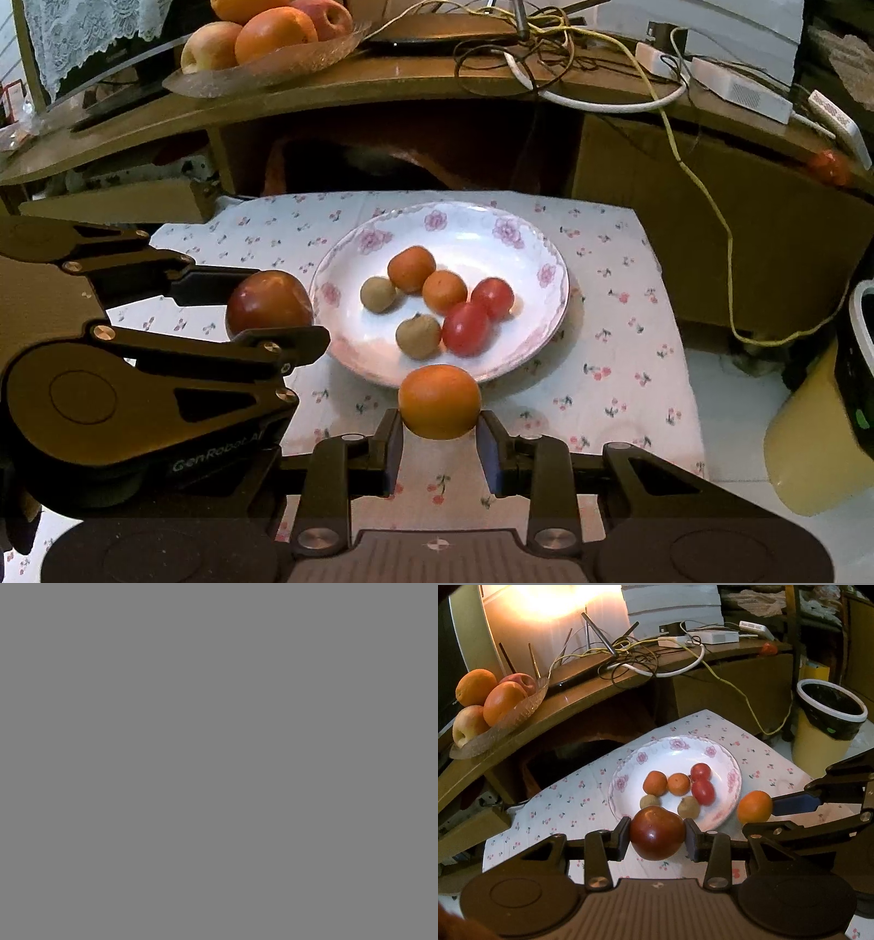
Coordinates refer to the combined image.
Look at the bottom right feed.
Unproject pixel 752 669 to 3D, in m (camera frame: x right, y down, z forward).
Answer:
(0.239, -0.261, 0.417)

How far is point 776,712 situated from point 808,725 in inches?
4.38

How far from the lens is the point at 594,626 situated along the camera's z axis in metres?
0.408

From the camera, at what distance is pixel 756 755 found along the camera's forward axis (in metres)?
0.307

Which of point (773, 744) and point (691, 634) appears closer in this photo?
point (691, 634)

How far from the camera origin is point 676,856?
228 mm

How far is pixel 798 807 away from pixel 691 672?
0.334 m

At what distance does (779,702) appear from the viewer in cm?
51.3

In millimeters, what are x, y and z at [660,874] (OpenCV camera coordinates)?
(4, 117, 217)

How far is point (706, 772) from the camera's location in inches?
10.65

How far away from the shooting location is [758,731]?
555mm

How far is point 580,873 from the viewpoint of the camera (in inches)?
9.16

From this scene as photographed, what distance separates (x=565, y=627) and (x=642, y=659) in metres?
0.377

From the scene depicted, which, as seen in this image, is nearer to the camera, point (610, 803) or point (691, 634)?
point (610, 803)

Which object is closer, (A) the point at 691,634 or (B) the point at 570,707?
(B) the point at 570,707

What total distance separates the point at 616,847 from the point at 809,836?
0.344ft

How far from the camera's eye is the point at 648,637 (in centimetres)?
57.6
